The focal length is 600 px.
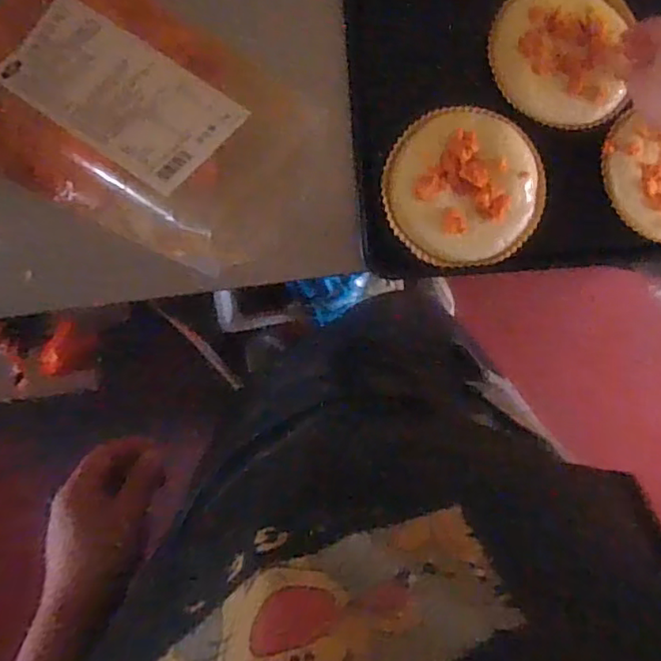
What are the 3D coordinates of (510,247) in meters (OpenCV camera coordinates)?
(0.172, -0.080, 0.551)

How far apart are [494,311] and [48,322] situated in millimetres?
702

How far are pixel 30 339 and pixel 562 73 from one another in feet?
2.982

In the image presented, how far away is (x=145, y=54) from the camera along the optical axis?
51.2 centimetres

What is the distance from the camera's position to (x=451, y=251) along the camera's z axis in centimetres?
55.2

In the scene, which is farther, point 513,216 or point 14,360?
point 14,360

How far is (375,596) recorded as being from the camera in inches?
10.54

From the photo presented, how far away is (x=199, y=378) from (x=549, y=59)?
1127 millimetres

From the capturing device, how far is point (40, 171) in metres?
0.545

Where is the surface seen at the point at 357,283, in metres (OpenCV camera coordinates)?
(0.066, -0.108, 1.326)

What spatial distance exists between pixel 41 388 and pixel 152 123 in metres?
0.726

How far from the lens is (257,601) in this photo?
0.928 feet

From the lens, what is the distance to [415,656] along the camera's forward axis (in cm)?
24.1

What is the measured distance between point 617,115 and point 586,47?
0.236 feet

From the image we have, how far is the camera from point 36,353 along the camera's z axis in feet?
3.530

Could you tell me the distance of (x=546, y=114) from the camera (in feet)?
1.753

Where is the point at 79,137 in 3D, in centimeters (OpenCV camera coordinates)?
(-19.9, -16.0, 51.2)

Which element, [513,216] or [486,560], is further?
[513,216]

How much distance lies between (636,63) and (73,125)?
0.466m

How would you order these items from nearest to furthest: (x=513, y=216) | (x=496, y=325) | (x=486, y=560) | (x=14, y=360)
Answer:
(x=486, y=560) → (x=513, y=216) → (x=496, y=325) → (x=14, y=360)

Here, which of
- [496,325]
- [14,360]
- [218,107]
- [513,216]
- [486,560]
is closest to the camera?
[486,560]

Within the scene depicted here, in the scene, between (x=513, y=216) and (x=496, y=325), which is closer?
(x=513, y=216)

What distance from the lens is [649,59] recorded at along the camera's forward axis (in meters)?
0.423
